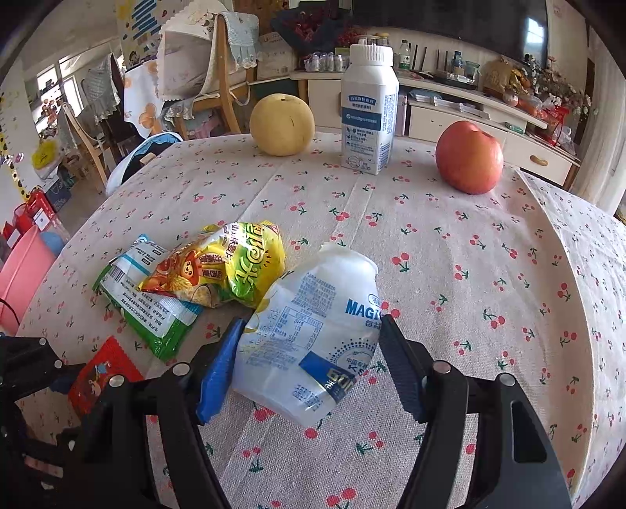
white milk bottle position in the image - x=368, y=114
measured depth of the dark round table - dark round table not found
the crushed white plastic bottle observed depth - 4.3 inches
